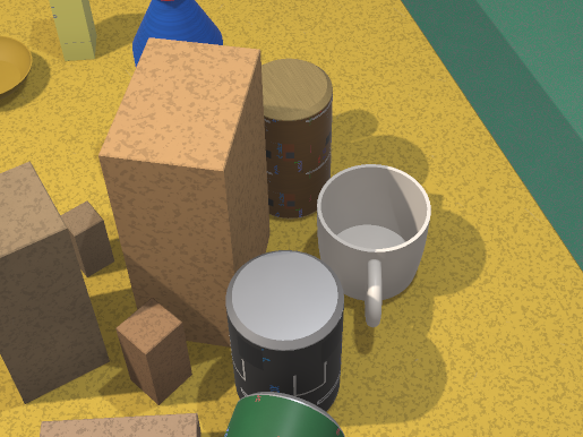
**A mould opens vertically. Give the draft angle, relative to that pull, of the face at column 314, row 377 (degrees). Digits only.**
0

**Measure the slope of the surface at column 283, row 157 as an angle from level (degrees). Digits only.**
90

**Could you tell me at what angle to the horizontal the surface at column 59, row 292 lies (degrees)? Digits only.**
90

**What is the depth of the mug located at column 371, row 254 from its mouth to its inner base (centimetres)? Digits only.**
7

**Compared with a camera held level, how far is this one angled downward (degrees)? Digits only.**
51

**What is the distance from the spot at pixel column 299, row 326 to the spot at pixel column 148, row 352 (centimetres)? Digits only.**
11

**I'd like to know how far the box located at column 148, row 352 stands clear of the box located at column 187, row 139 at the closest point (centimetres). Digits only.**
1

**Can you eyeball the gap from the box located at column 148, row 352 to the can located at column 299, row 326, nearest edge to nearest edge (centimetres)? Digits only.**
3

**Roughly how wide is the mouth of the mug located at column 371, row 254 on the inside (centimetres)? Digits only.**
8

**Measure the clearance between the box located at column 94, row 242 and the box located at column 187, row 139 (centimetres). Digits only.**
4

